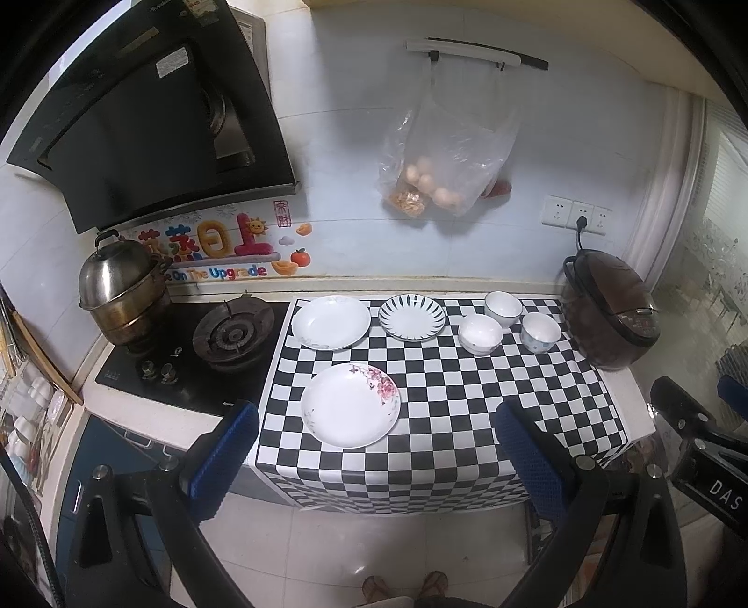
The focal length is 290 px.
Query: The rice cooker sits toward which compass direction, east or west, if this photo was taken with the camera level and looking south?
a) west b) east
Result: a)
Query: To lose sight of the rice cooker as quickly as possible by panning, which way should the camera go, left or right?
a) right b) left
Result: b)
